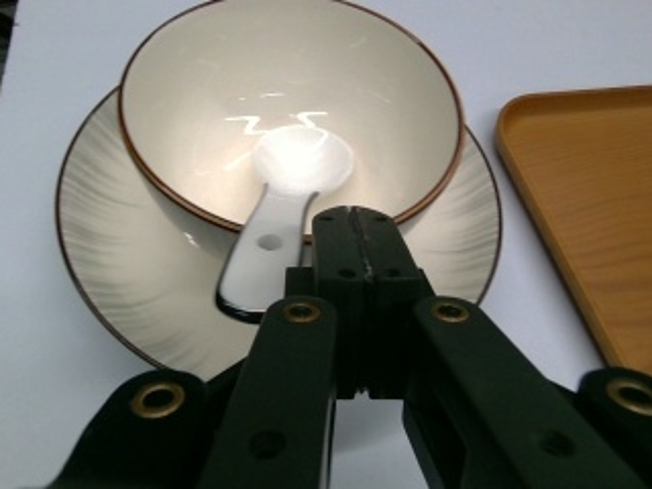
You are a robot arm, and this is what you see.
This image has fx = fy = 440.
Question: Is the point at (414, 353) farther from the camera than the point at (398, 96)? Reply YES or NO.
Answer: NO.

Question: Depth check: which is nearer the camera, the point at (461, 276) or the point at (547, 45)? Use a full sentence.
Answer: Between the point at (461, 276) and the point at (547, 45), the lens is nearest to the point at (461, 276).

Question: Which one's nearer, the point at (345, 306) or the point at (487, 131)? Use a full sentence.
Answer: Out of the point at (345, 306) and the point at (487, 131), closest to the camera is the point at (345, 306).

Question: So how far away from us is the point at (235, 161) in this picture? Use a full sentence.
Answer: The distance between the camera and the point at (235, 161) comes out to 18.9 cm.

